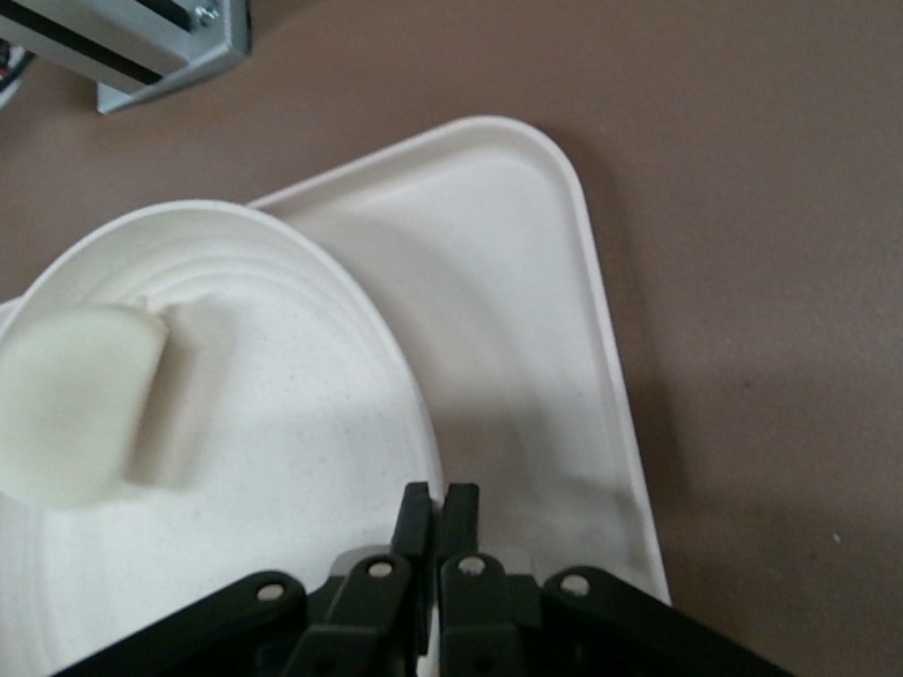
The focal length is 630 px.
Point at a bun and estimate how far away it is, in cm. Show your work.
Position in the image: (67, 405)
Edges: (28, 503), (93, 304)
Apparent span = √((93 - 28)² + (503 - 304)²) = 209 px
Physical span ≈ 6.4 cm
Depth = focal length · physical span / apparent span = 630 · 6.4 / 209 = 19.3 cm
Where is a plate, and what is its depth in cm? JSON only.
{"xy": [267, 434], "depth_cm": 20.0}
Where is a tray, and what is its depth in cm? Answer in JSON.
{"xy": [522, 278], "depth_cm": 17.9}
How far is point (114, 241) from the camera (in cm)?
20.3
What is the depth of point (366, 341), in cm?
18.4
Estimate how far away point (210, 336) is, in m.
0.212
